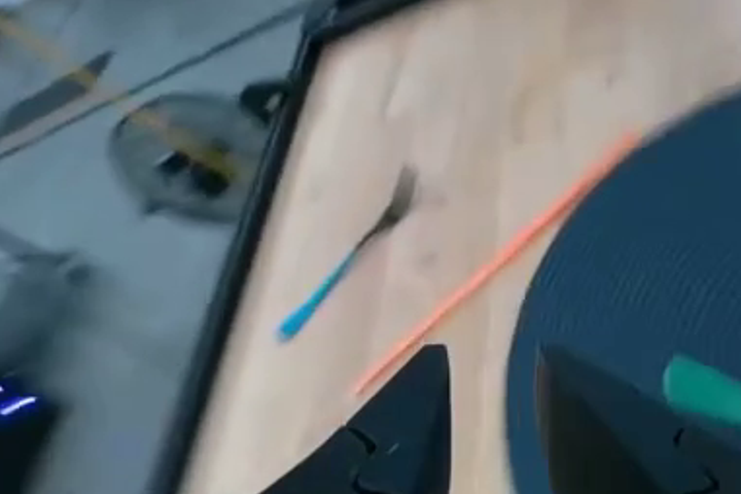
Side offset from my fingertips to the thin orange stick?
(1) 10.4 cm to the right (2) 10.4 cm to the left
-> 1
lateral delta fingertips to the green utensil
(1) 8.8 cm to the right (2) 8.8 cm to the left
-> 1
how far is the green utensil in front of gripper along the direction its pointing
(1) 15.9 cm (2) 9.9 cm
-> 2
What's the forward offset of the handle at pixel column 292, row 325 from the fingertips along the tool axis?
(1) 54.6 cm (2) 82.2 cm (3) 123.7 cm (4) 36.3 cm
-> 4
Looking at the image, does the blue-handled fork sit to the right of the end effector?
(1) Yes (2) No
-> 2
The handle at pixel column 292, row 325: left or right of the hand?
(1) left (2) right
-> 1
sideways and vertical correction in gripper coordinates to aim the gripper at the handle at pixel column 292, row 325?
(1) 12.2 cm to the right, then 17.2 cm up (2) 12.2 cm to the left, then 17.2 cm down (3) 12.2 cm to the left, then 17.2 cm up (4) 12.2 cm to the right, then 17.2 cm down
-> 2
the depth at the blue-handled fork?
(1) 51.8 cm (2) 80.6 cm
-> 1
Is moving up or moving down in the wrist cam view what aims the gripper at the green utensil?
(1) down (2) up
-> 1
